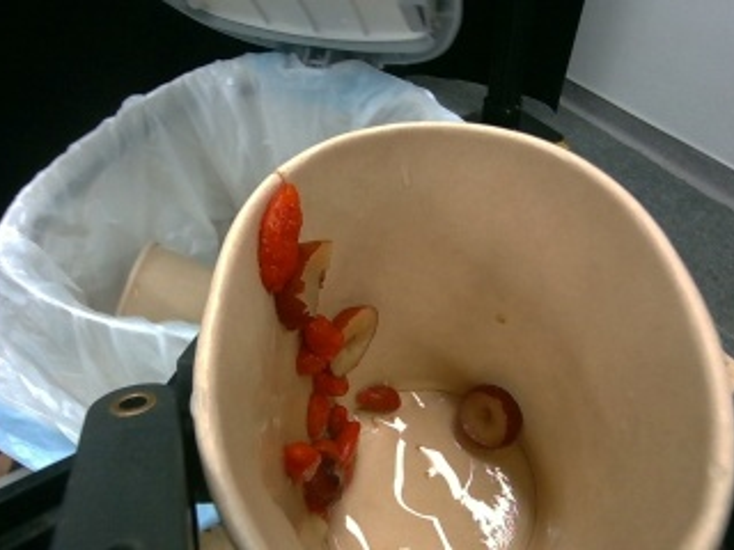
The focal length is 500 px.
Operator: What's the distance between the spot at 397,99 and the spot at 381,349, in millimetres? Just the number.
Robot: 176
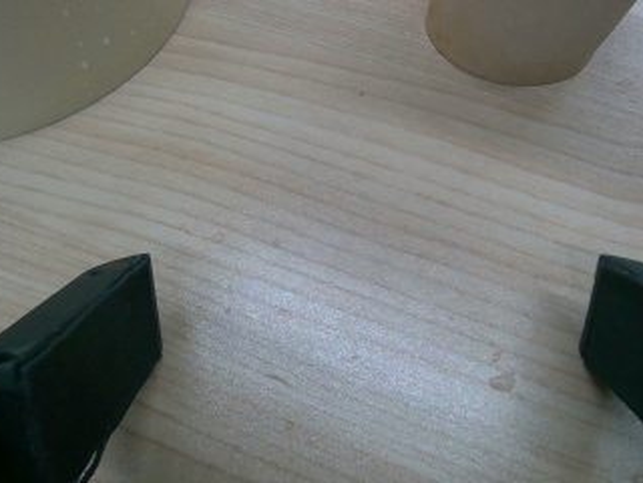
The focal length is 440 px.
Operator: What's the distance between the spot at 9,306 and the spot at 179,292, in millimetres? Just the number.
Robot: 40
